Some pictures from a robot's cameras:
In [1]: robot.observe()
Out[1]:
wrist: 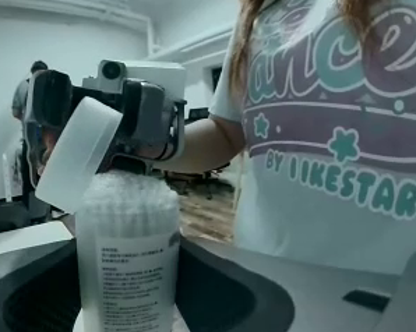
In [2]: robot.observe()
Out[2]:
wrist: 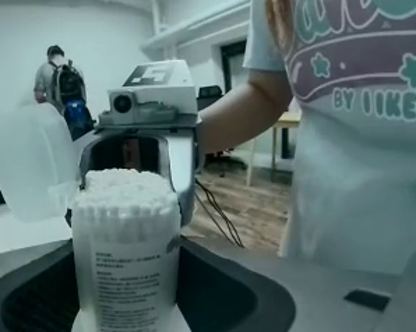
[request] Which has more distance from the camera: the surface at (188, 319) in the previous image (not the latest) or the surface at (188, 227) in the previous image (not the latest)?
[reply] surface at (188, 227) in the previous image (not the latest)
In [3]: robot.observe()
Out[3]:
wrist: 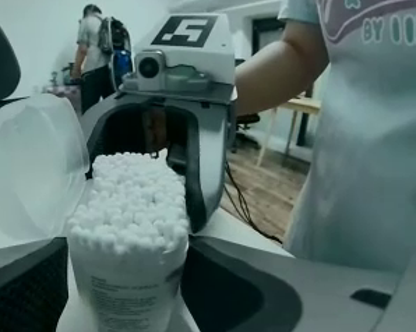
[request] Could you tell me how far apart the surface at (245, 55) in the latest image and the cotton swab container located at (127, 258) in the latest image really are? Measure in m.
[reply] 3.4
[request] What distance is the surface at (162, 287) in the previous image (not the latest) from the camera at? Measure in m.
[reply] 0.1
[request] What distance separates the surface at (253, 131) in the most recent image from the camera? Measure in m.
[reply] 3.2
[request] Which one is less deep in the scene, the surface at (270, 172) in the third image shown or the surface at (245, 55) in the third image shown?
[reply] surface at (270, 172) in the third image shown
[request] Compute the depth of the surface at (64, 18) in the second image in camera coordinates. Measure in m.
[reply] 2.0
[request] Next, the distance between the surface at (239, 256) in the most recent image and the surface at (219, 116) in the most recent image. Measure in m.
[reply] 0.1
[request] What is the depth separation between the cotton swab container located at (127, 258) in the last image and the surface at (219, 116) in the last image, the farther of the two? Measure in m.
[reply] 0.1
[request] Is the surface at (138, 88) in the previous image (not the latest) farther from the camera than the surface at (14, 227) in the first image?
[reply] no
